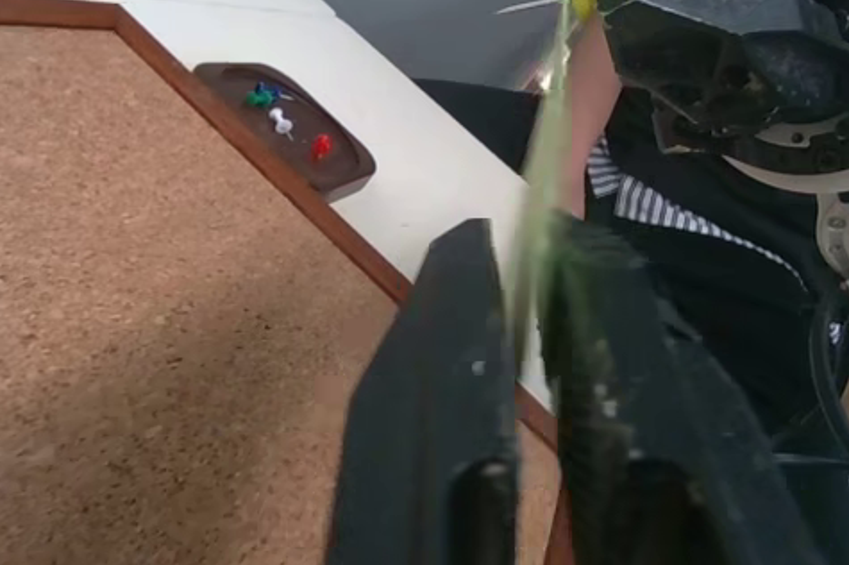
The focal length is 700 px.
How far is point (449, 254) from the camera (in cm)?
8.7
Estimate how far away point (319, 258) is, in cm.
27.4
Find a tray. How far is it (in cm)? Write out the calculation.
Position in the image: (347, 170)
Edges: (228, 63), (356, 185)
Apparent span = sqrt((356 - 228)^2 + (185 - 63)^2) = 177 px
Actual span: about 9.3 cm
Depth = focal length * actual span / apparent span = 700 * 9.3 / 177 = 36.8 cm
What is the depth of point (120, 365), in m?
0.173
